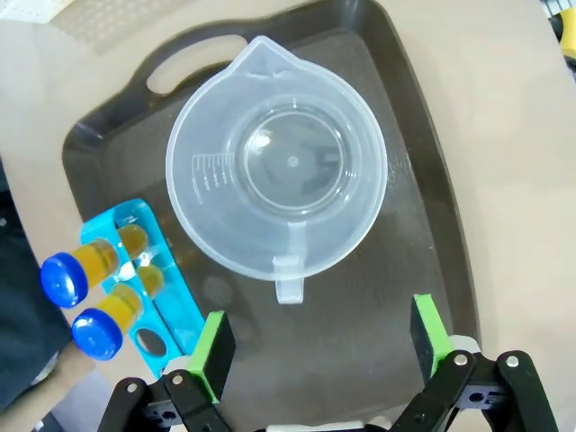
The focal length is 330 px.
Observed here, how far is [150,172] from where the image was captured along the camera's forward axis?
0.257 metres

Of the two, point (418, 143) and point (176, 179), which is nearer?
point (176, 179)

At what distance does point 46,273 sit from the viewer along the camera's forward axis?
0.157 metres

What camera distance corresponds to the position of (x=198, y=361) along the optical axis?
0.111 metres

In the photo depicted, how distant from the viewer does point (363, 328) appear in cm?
27.3

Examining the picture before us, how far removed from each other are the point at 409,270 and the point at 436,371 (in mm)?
179

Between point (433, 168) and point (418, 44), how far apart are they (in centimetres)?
10.3

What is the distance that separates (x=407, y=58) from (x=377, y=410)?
1.075ft

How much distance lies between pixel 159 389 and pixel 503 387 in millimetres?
114

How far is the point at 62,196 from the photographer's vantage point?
0.903ft

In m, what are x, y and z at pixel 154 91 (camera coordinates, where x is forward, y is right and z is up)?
(0.234, -0.109, 0.105)

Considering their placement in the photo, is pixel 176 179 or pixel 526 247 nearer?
pixel 176 179

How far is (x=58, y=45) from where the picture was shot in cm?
23.9

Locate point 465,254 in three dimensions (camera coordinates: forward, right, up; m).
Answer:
(0.220, 0.133, -0.025)

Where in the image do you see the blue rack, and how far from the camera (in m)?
[160,290], 0.252 m

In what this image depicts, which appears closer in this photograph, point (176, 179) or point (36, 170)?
point (176, 179)

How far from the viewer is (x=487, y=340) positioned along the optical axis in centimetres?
27.1

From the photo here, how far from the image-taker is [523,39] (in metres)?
0.204
